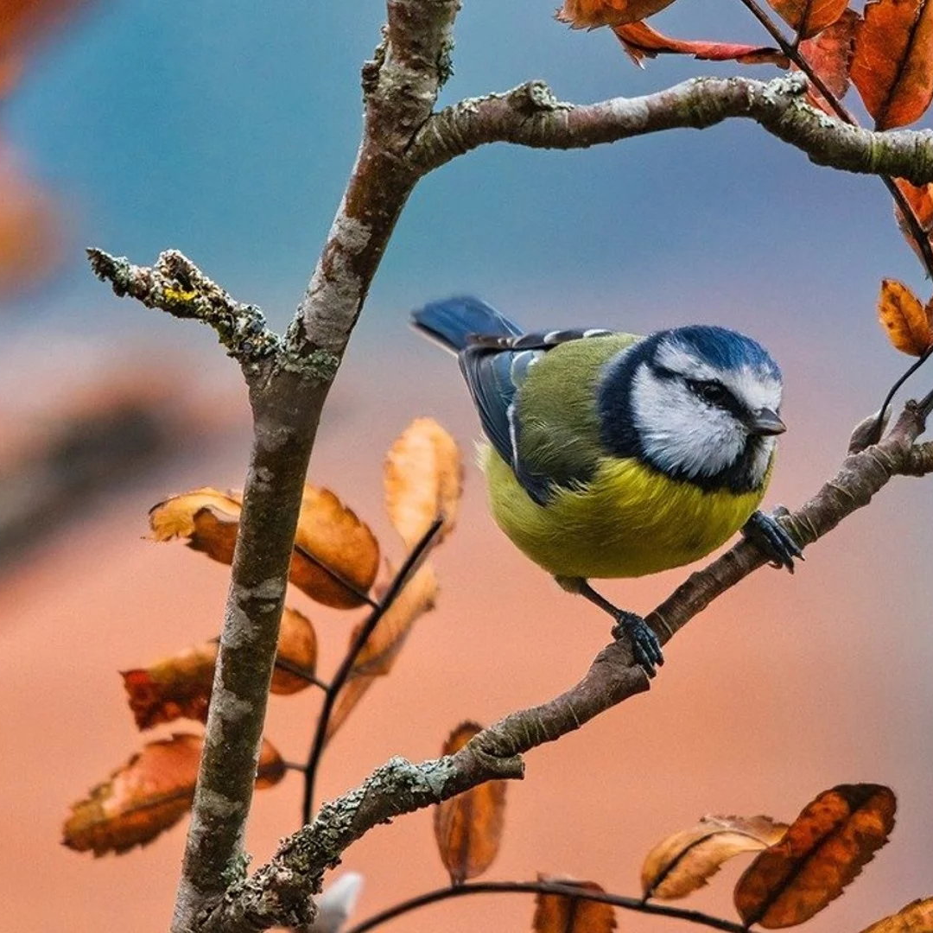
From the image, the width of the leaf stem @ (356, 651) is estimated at 0.2 centimeters.
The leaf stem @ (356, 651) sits 42.2 centimeters from the camera.
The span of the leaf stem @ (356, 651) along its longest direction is 6.1 centimeters.
